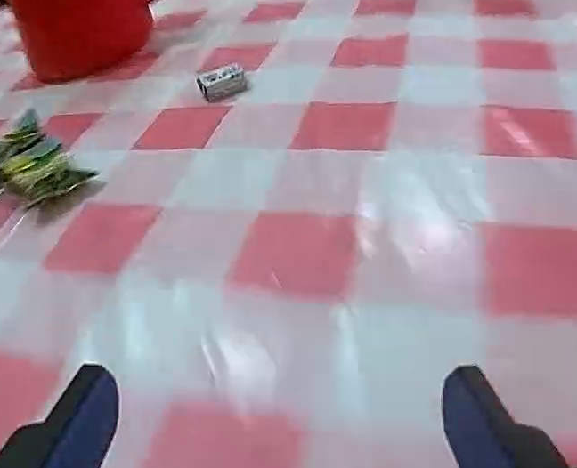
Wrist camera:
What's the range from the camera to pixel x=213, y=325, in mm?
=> 222 mm
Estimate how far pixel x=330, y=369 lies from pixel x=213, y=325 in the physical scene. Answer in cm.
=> 5.4 cm
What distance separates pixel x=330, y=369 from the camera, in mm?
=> 196 mm
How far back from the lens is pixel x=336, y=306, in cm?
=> 21.8 cm
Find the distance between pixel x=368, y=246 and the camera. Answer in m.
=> 0.240 m
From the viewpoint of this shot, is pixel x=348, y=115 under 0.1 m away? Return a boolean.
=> false
